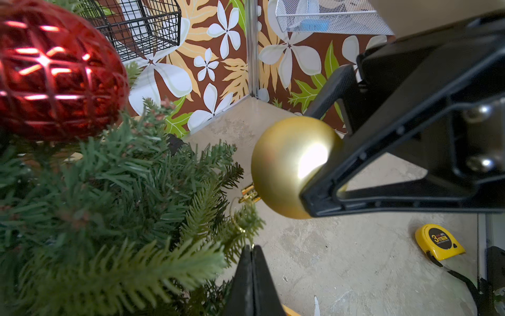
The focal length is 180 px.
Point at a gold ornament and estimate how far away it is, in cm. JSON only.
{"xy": [284, 167], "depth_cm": 8.8}
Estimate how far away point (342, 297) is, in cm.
29.1
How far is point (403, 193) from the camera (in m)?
0.080
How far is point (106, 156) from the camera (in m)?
0.089
